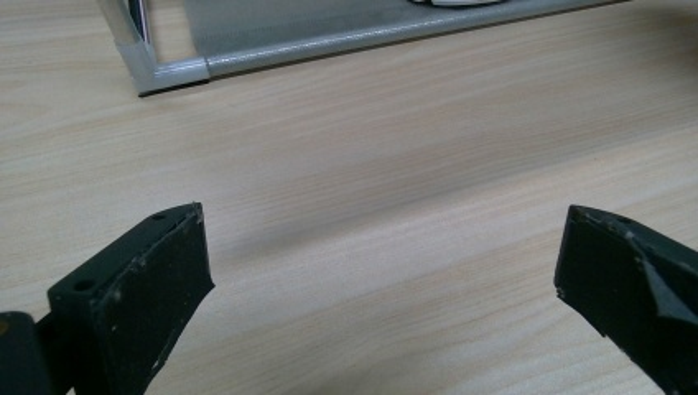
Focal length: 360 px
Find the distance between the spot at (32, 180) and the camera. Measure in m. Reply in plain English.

The picture puts the spot at (32, 180) at a depth of 0.154 meters.

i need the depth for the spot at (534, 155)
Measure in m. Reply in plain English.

The camera sees the spot at (534, 155) at a depth of 0.179 meters.

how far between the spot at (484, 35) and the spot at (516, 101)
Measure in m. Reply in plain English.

The spot at (484, 35) and the spot at (516, 101) are 0.056 meters apart.

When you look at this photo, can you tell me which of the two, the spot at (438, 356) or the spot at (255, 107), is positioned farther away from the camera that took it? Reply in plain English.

Ranking the spot at (438, 356) and the spot at (255, 107) by depth, the farther comes out as the spot at (255, 107).

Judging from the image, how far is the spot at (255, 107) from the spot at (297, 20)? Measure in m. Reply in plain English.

The real-world distance between the spot at (255, 107) and the spot at (297, 20) is approximately 0.068 meters.

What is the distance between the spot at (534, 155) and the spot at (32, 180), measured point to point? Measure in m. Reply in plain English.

The spot at (534, 155) and the spot at (32, 180) sit about 0.232 meters from each other.

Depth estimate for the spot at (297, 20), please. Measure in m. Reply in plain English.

The spot at (297, 20) appears at a camera distance of 0.211 meters.

